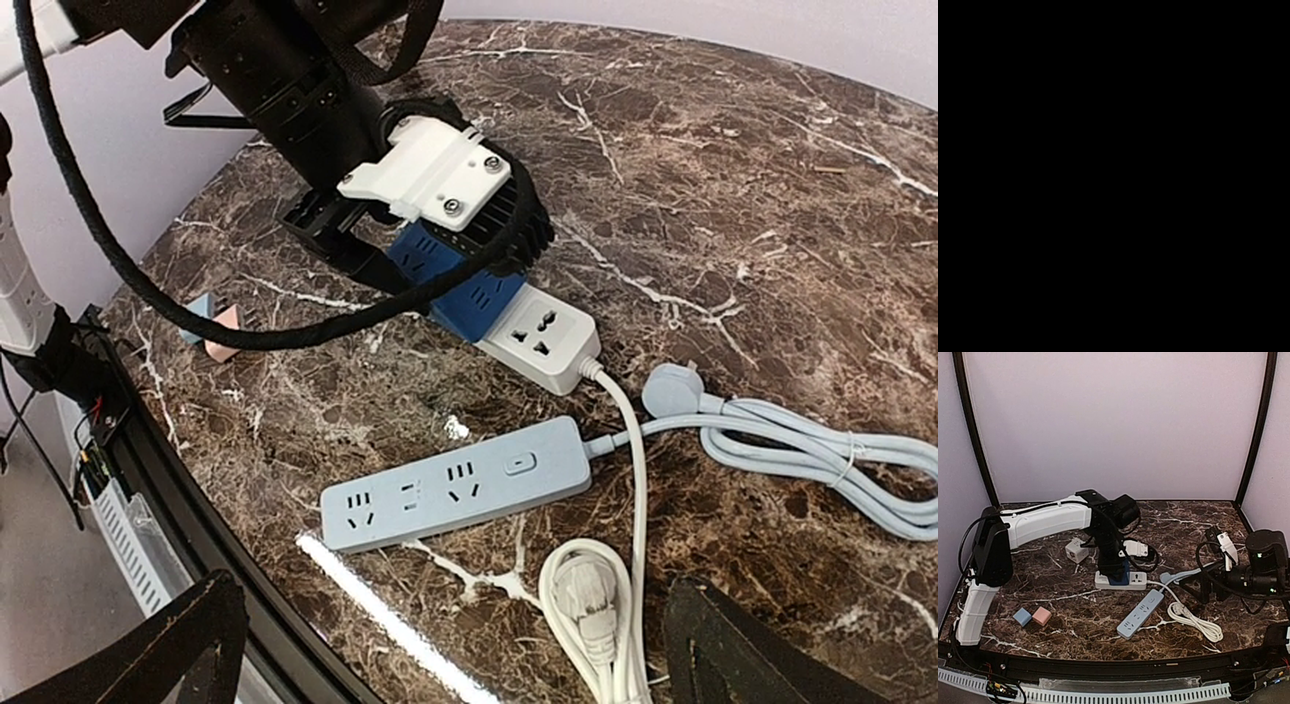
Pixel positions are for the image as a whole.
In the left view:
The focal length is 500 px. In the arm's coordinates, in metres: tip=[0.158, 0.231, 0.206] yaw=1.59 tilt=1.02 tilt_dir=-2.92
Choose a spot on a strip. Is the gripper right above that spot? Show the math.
Strip: pixel (545, 342)
Spot straight below the gripper: (560, 614)
Error right in the image ~ 0.004 m
Error up in the image ~ 0.159 m
Image right, in the arm's axes = (cos(yaw), sin(yaw)) = (cos(1.59), sin(1.59)) = (-0.019, 1.000)
Image up, in the arm's axes = (-sin(yaw), cos(yaw)) = (-1.000, -0.019)
Move = error right * image right + error up * image up = 0.004 * (-0.019, 1.000) + 0.159 * (-1.000, -0.019) = (-0.159, 0.001) m
New position = tip + move = (0.158, 0.231) + (-0.159, 0.001) = (-0.001, 0.232) m
Distance to move = sqrt((-0.159)**2 + 0.001**2) = 0.159 m
Lined up (within 0.02 m)? 0.159 >= 0.02, so no
